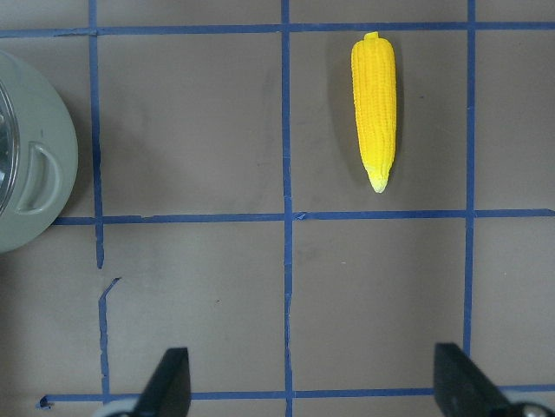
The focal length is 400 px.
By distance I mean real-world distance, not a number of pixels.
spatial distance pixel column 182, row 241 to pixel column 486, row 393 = 0.452 m
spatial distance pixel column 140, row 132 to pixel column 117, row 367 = 0.310 m
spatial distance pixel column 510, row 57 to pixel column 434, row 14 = 0.113 m
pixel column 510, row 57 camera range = 0.513 m
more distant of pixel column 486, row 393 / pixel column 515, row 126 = pixel column 515, row 126
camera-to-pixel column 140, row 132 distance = 0.514 m
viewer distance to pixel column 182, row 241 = 0.525 m
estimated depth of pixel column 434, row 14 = 0.509 m
